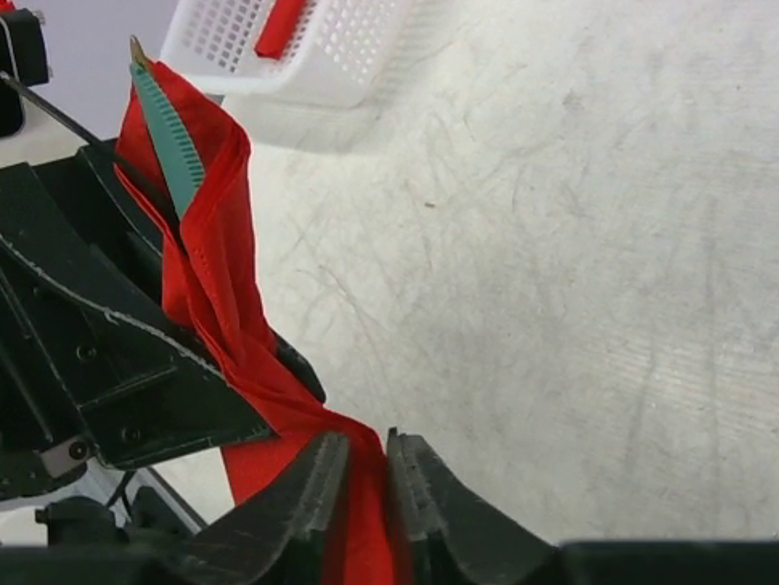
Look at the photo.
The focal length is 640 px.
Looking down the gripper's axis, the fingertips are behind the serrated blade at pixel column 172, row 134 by five centimetres.
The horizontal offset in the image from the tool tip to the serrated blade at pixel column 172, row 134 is four centimetres to the left.
